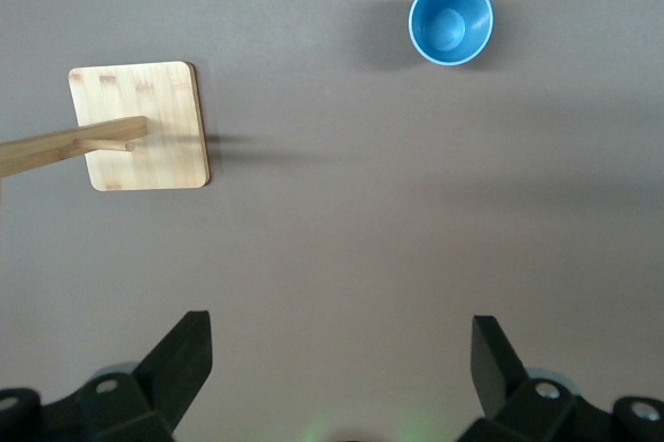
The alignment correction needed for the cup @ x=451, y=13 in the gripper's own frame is 10.2 cm right and 21.1 cm up.
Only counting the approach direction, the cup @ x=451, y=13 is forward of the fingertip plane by 35.5 cm.
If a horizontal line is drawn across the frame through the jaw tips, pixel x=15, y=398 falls below it.
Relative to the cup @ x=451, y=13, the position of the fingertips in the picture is lower.
